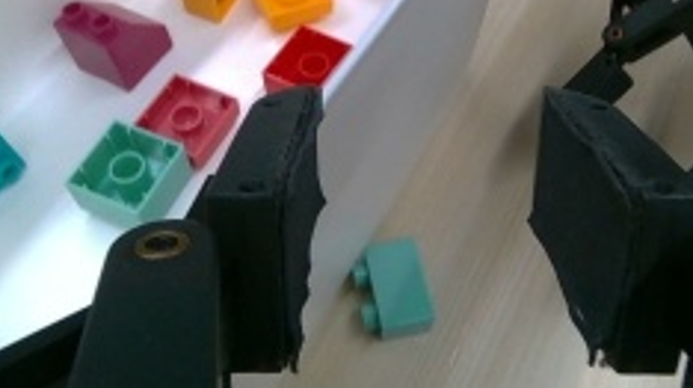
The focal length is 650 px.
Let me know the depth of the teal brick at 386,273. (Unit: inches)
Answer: ~9.1 in
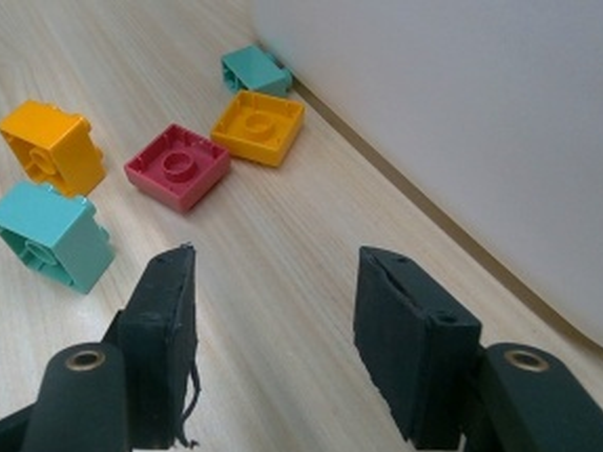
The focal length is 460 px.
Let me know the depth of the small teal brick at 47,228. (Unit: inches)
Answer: ~5.9 in
